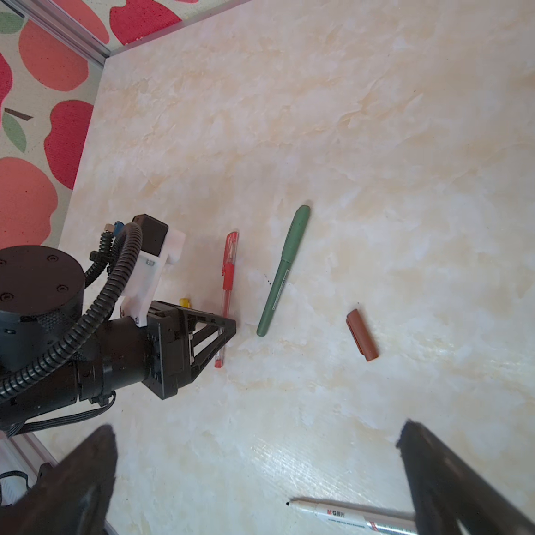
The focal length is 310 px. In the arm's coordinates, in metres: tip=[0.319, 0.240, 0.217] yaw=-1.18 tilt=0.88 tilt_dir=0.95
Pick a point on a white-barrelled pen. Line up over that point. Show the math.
White-barrelled pen: pixel (384, 524)
Where the gripper would land: (388, 386)
Error right in the picture ≈ -0.011 m
Error up in the picture ≈ -0.095 m
Picture right, in the arm's axes = (cos(yaw), sin(yaw)) = (cos(-1.18), sin(-1.18)) = (0.381, -0.925)
Picture up, in the arm's axes = (-sin(yaw), cos(yaw)) = (0.925, 0.381)
Move = error right · picture right + error up · picture up = -0.011 · (0.381, -0.925) + (-0.095) · (0.925, 0.381) = (-0.092, -0.026) m
Target = tip + move = (0.319, 0.240) + (-0.092, -0.026) = (0.227, 0.214) m
Distance to move = √((-0.092)² + (-0.026)²) = 0.096 m
Lined up already (within 0.02 m)? 0.096 ≥ 0.02, so no
